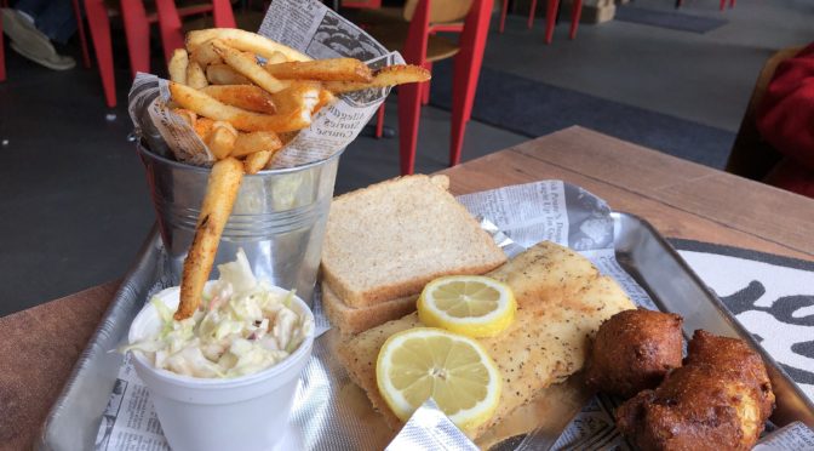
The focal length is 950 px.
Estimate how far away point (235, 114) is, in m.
0.519
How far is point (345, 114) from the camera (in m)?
0.538
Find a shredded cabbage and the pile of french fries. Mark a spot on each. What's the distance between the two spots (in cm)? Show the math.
Shredded cabbage: pixel (227, 327), depth ≈ 48.0 cm
Pile of french fries: pixel (251, 118), depth ≈ 51.7 cm
Offset across the image ≈ 11.0 cm
Depth offset = 51.7 − 48.0 = 3.7 cm
Straight-line distance = √(offset across the image² + depth offset²) = √(11.0² + 3.7²) = 11.6 cm
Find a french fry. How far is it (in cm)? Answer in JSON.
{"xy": [208, 233], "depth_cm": 47.3}
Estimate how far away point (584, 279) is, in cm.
62.0
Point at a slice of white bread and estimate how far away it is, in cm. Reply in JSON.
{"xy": [402, 239], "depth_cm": 67.1}
